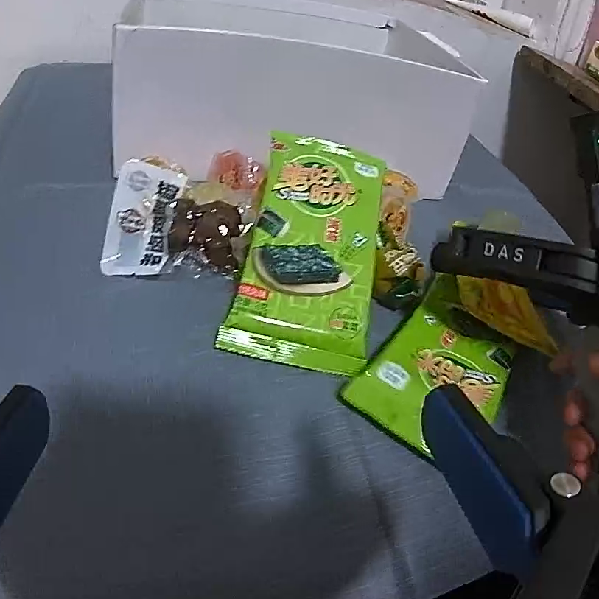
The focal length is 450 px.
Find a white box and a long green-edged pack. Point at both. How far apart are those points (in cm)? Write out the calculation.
White box: pixel (216, 64), depth ~ 28.1 cm
Long green-edged pack: pixel (303, 297), depth ~ 23.5 cm
Difference across the image ~ 15.6 cm
Depth difference = 28.1 - 23.5 = 4.6 cm
Straight-line distance = sqrt(difference across the image**2 + depth difference**2) = sqrt(15.6**2 + 4.6**2) = 16.3 cm
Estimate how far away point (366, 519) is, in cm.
17.4
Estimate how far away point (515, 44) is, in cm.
67.0
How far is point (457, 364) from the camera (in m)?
0.226
